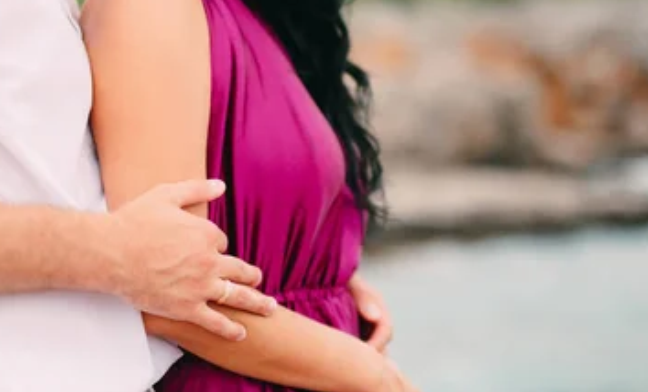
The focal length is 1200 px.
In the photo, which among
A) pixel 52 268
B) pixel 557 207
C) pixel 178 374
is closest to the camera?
pixel 52 268

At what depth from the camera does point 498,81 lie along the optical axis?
5934mm

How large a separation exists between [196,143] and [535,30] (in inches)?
201

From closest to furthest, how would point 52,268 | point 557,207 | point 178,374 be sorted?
point 52,268 → point 178,374 → point 557,207

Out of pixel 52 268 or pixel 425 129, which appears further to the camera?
pixel 425 129

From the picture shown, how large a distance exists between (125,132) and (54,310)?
0.59 ft

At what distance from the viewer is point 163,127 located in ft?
3.60

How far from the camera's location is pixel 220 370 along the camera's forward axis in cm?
119

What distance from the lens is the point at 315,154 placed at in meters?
1.24

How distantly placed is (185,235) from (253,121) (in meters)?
0.21

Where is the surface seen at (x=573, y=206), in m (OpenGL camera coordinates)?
(1.18, -0.05, -5.77)

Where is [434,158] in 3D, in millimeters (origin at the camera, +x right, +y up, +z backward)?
(540, 183, -5910)

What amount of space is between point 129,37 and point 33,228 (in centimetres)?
25

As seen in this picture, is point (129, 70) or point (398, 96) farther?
point (398, 96)

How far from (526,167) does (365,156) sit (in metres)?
4.44

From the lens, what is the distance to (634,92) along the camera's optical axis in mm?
5938

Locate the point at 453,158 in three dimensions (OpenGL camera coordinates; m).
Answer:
(0.64, 0.18, -5.97)

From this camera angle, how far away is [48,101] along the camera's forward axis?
101 centimetres

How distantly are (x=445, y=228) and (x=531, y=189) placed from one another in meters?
0.47

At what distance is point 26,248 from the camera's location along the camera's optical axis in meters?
0.94

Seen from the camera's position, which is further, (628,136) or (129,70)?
(628,136)

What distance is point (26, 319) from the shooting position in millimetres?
1000

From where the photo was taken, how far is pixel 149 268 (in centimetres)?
100
